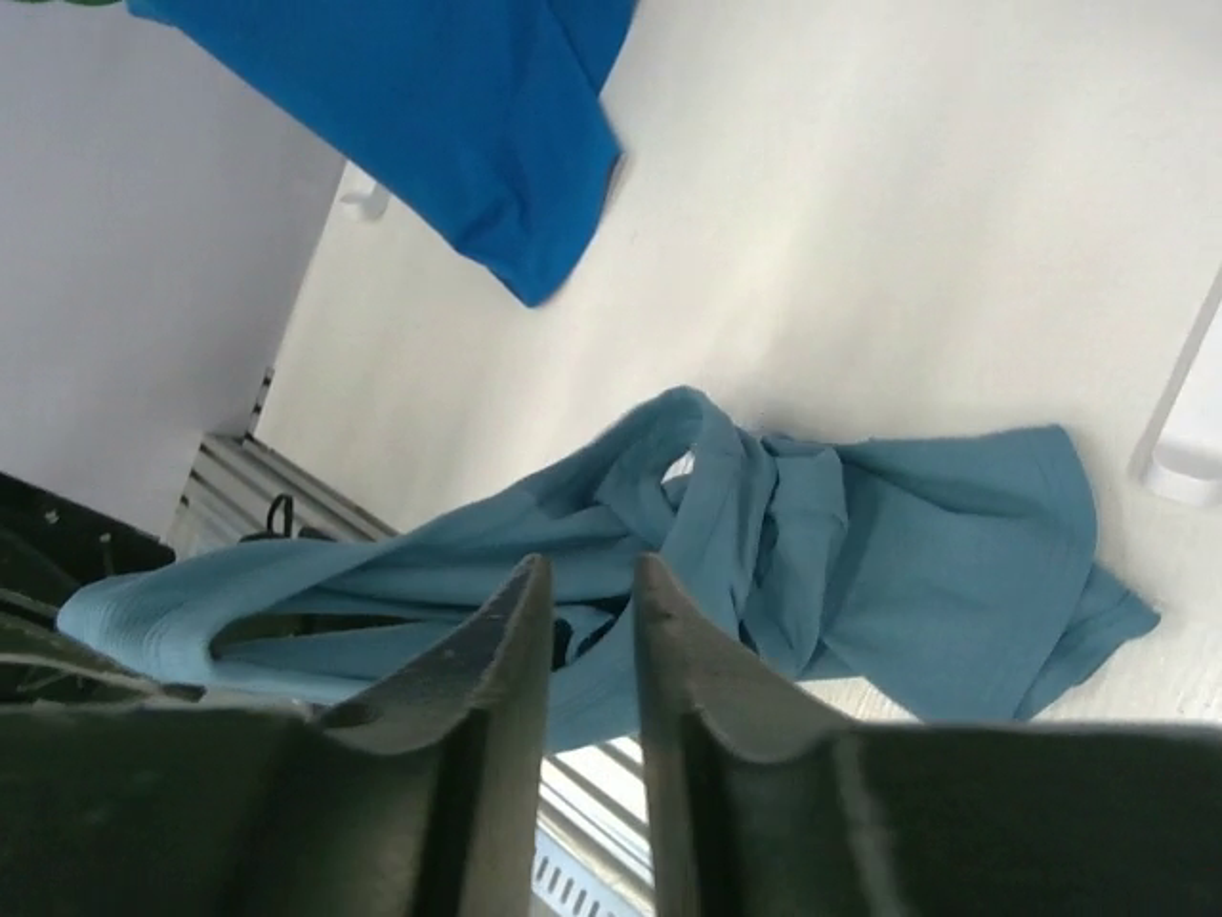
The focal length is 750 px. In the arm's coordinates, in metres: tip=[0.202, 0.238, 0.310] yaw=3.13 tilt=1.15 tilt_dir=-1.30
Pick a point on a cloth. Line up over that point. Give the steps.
Cloth: at (923, 568)
Spot straight below the gripper: (879, 595)
Gap right in the image ≈ 0.020 m
Gap up in the image ≈ 0.013 m
Image right, in the arm's axes = (cos(yaw), sin(yaw)) = (cos(3.13), sin(3.13)) = (-1.000, 0.012)
Image up, in the arm's axes = (-sin(yaw), cos(yaw)) = (-0.012, -1.000)
Move = gap right × image right + gap up × image up = 0.020 × (-1.000, 0.012) + 0.013 × (-0.012, -1.000) = (-0.020, -0.013) m
Goal = tip + move = (0.202, 0.238) + (-0.020, -0.013) = (0.182, 0.225) m
Length of the move = √((-0.020)² + (-0.013)²) = 0.024 m
Already lined up (within 0.02 m)? 0.024 ≥ 0.02, so no
